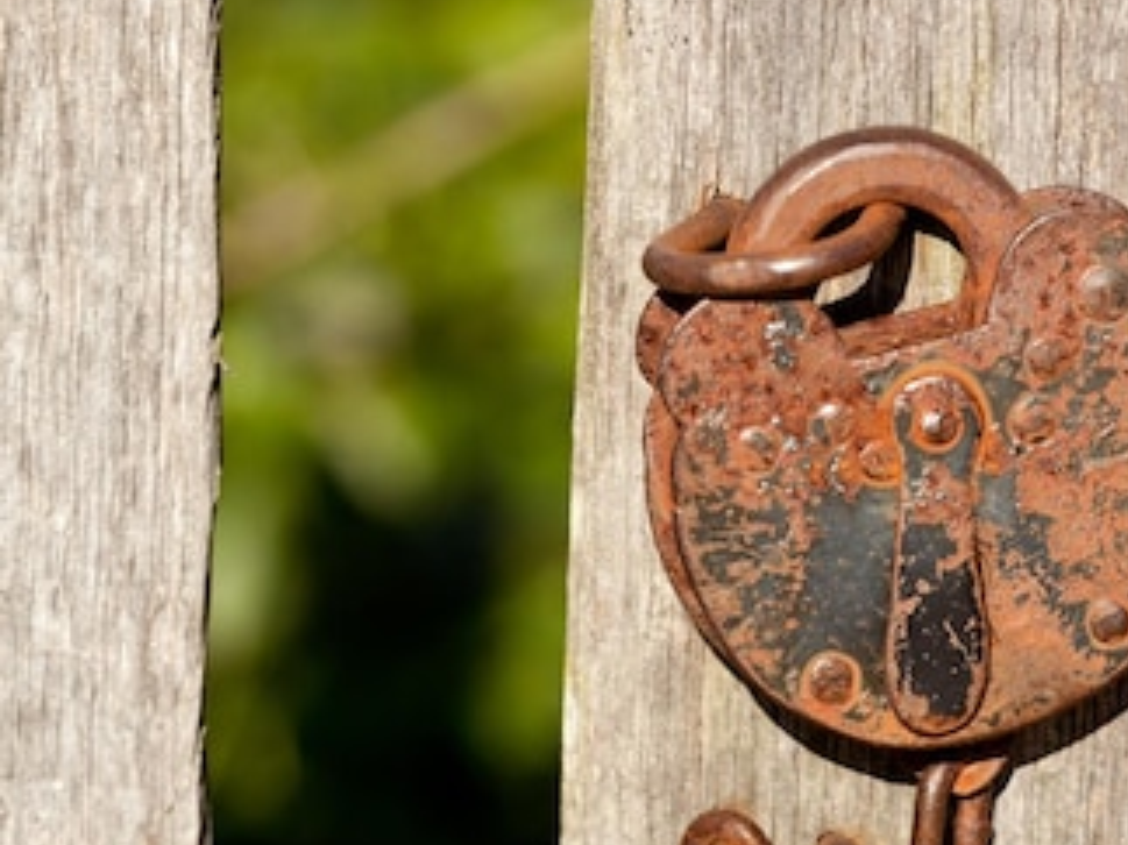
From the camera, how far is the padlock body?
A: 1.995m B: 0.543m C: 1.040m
B: 0.543m
